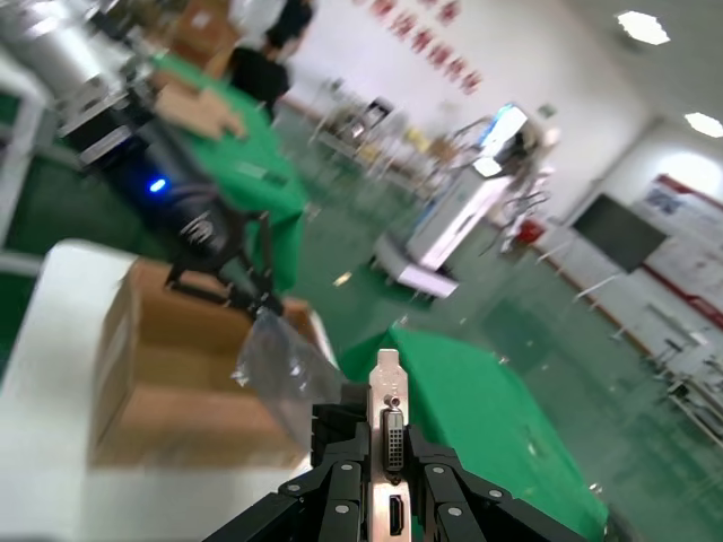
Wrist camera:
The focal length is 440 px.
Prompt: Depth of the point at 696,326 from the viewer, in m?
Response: 5.871 meters.

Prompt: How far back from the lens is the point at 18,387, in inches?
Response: Somewhere near 22.7 inches.

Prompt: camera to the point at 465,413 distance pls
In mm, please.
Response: Approximately 1232 millimeters.

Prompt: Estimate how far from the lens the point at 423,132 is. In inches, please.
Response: Looks like 255.7 inches.

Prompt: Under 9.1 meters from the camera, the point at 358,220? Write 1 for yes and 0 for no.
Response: 1

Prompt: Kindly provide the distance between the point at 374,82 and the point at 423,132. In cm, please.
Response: Straight line: 102.3 centimeters.

